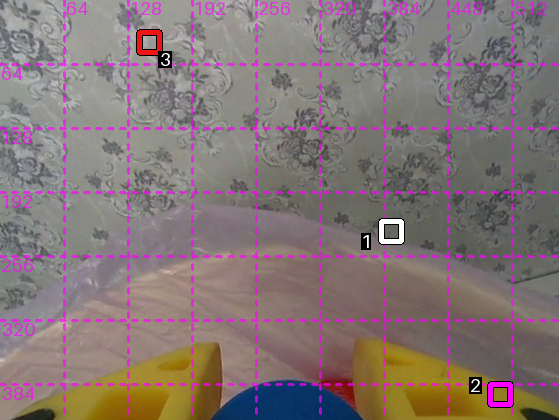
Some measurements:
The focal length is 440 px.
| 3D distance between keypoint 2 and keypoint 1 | 29.2 cm |
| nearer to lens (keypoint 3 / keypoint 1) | keypoint 3 |
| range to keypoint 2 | 6.8 cm |
